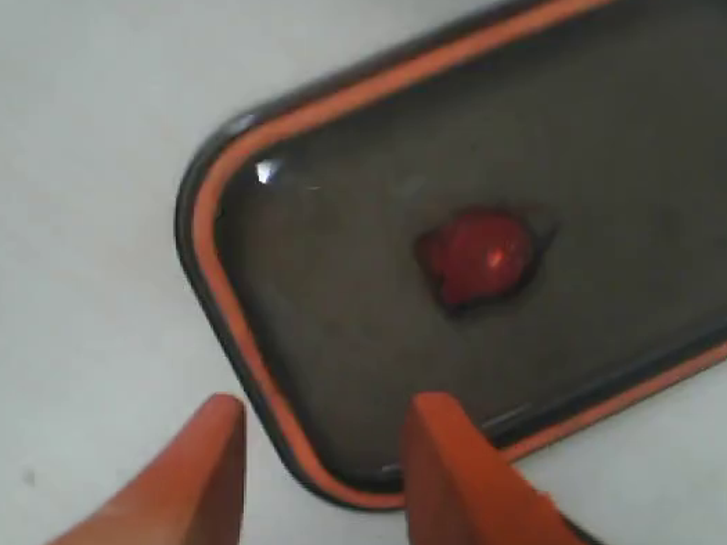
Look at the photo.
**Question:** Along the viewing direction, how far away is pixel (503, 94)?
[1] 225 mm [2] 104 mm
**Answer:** [1]

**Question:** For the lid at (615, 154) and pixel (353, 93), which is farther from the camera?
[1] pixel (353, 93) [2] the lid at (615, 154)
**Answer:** [2]

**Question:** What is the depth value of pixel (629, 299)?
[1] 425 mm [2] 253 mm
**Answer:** [2]

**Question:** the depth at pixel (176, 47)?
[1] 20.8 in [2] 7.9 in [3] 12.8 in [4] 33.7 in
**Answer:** [2]

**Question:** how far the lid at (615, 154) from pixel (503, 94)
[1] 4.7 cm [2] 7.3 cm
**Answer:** [1]

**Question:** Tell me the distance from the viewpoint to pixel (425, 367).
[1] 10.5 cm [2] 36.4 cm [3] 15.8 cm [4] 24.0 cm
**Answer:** [4]

